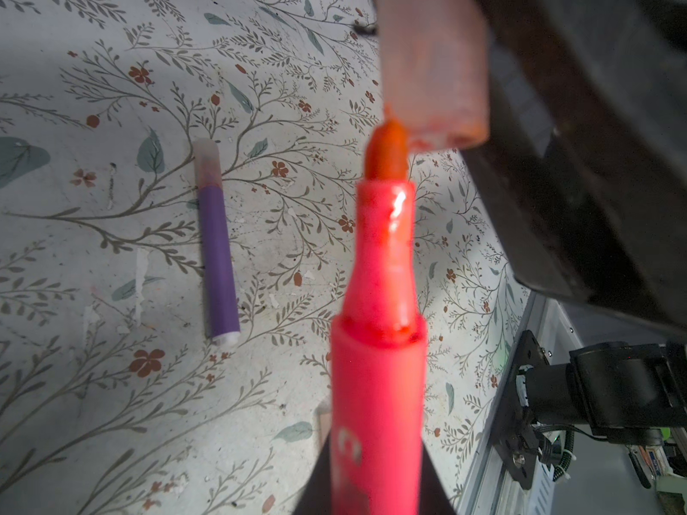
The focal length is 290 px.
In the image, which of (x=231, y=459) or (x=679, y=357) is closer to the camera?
(x=231, y=459)

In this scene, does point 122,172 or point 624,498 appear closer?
point 122,172

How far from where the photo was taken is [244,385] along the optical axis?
0.604 feet

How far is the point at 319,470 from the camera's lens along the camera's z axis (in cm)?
6.5

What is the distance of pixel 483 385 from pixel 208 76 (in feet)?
1.293

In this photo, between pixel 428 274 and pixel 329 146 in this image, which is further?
pixel 428 274

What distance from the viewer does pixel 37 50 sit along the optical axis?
0.186 meters

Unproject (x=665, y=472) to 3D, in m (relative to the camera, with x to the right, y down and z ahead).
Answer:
(0.683, 0.427, 0.545)

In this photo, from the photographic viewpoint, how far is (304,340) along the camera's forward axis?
0.216 m

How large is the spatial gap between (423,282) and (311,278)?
5.58 inches

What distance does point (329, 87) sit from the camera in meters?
0.343

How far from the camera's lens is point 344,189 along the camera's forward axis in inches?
11.68

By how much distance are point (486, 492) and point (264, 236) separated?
11.98 inches

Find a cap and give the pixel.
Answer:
(433, 75)

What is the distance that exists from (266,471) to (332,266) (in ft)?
0.457

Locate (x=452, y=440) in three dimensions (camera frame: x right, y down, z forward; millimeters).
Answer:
(105, 162, 265)

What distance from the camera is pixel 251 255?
0.216 metres

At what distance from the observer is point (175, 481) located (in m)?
0.152
